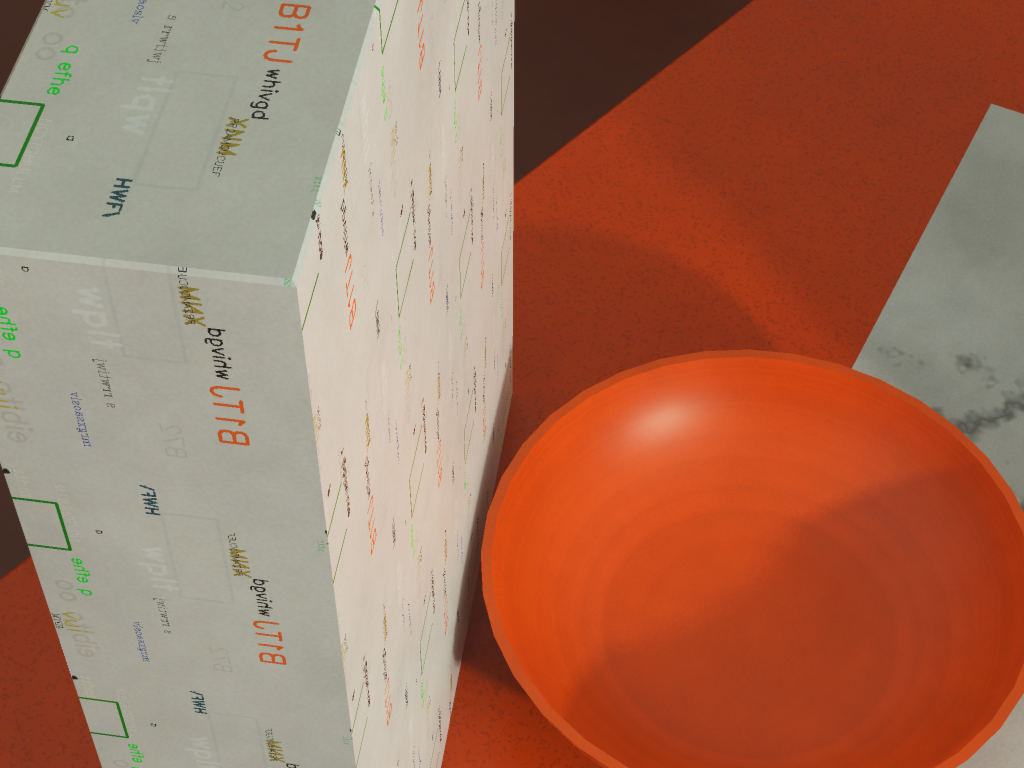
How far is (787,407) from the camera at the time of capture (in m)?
0.591

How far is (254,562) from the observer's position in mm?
328

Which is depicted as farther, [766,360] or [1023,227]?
[1023,227]

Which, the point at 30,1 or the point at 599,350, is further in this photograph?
the point at 30,1

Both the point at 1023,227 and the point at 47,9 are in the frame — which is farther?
the point at 1023,227

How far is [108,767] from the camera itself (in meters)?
0.395

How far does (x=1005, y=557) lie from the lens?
0.549m

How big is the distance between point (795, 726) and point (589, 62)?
4.152 ft

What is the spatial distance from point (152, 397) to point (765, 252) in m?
0.402

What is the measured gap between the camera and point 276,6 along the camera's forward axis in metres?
0.310

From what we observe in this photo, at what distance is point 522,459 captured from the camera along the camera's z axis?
0.560 metres

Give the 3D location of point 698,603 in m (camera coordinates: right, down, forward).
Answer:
(0.056, 0.065, 0.570)

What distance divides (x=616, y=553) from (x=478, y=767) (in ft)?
0.264

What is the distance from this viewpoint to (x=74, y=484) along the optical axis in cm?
31.8

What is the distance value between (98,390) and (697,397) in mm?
318

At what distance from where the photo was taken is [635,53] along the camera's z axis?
175.5 centimetres

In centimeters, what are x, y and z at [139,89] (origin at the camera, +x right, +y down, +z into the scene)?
(-5.8, -4.6, 29.7)

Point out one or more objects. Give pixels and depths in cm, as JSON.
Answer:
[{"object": "bowl", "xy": [758, 571], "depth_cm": 57.7}]
